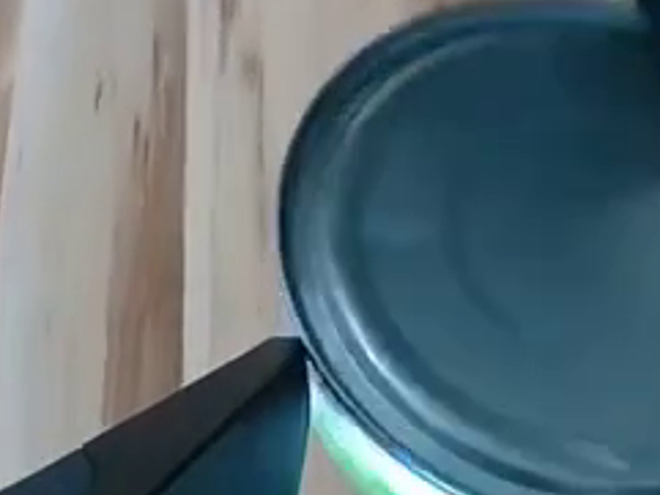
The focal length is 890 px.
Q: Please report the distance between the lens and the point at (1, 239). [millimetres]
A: Roughly 207 millimetres
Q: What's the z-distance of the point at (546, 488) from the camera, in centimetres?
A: Roughly 10.5 centimetres
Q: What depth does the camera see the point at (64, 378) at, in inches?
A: Roughly 7.3 inches
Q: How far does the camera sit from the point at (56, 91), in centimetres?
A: Roughly 22.0 centimetres
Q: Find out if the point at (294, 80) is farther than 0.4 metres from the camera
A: No
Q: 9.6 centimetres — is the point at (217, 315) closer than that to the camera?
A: No
